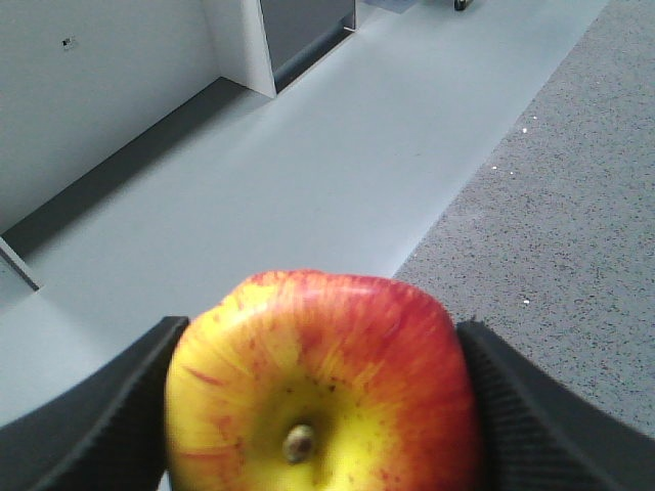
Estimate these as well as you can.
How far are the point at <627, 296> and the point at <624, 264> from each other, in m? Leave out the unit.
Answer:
0.041
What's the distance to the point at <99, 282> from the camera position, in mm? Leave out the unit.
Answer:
1609
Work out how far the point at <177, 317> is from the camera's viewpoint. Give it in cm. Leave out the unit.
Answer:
11.8
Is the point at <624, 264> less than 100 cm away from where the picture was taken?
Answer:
Yes
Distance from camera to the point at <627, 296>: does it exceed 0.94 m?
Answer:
No
